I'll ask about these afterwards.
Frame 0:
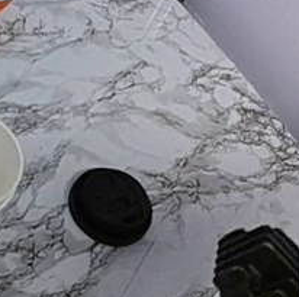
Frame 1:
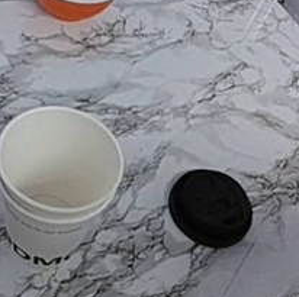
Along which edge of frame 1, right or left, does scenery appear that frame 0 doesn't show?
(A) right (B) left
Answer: (B) left
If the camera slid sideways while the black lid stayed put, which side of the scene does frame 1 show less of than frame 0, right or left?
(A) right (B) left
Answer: (A) right
